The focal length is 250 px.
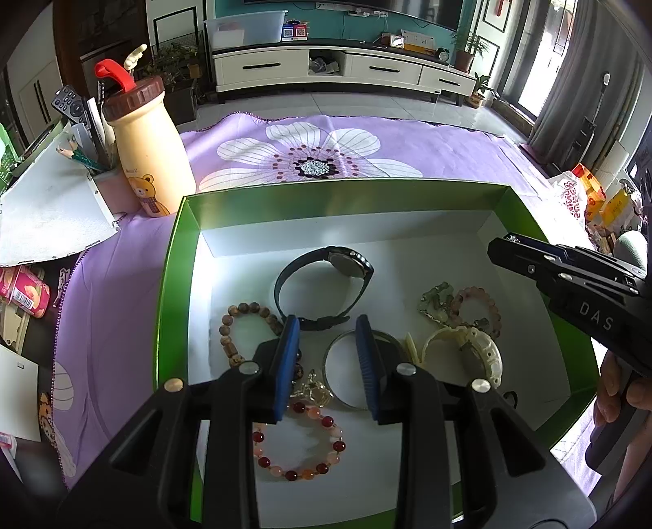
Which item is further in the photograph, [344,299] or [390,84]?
[390,84]

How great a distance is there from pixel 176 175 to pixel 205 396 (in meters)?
0.220

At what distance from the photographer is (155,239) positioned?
208 millimetres

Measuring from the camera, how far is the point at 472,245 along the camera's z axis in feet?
0.750

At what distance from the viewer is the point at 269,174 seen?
26.9cm

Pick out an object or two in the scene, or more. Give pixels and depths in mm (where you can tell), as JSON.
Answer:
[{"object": "green box", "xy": [179, 261], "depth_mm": 130}, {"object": "pink bead bracelet", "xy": [485, 309]}, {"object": "black watch", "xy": [326, 281], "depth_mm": 196}, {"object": "silver bangle", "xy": [346, 374]}, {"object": "white watch", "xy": [481, 350], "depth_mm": 134}, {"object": "cream bear bottle", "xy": [147, 151], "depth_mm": 167}]

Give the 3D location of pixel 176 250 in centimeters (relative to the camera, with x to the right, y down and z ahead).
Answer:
(-8.6, -0.5, 12.6)

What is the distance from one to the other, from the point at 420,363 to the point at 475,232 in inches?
6.52

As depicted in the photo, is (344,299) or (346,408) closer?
(346,408)

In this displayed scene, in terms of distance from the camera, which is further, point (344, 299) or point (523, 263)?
point (344, 299)

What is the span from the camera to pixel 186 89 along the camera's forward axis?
103.4 centimetres

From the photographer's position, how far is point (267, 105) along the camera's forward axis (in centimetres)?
133.1

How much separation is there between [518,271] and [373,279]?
11.4 centimetres

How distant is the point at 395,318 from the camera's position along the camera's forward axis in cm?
18.3

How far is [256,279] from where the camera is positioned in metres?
0.193

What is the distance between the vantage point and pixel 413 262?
0.697 ft

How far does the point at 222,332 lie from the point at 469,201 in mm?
229

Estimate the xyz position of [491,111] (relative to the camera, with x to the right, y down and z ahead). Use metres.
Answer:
(1.799, -1.595, 1.924)
